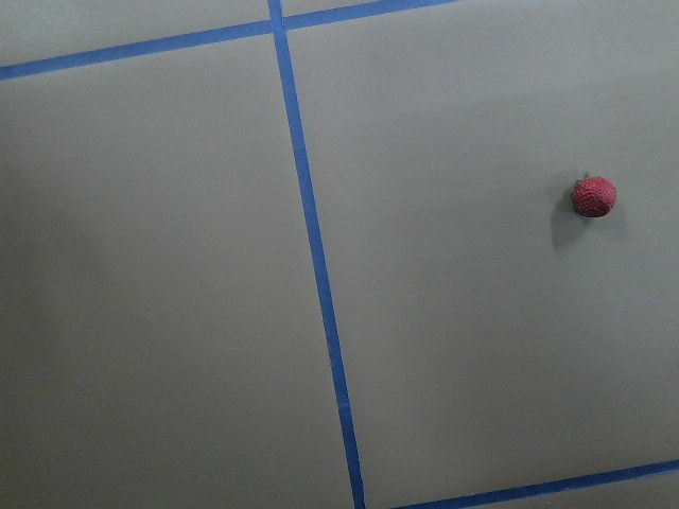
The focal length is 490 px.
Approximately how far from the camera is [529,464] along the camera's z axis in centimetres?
39.6

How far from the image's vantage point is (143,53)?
1.220 feet

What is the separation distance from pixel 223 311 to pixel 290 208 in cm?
9.6

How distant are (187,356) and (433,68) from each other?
29.3 centimetres

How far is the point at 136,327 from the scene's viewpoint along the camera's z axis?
38.6 centimetres

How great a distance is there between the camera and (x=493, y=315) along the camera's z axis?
0.39m

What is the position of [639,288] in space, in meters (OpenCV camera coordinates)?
(0.235, 0.025, 0.387)

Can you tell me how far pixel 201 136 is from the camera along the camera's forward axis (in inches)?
14.82

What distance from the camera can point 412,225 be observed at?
38.2cm

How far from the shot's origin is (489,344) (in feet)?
1.27

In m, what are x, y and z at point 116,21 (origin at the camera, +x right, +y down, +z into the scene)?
(-0.168, -0.178, 0.370)

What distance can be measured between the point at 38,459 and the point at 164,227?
0.702 feet

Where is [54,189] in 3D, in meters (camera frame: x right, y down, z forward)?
(-0.219, -0.052, 0.379)

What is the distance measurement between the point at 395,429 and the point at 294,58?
11.77 inches

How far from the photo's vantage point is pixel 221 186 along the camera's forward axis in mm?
379

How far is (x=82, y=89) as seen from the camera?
1.225ft

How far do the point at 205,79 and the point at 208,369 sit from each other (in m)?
0.22

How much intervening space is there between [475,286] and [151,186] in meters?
0.26
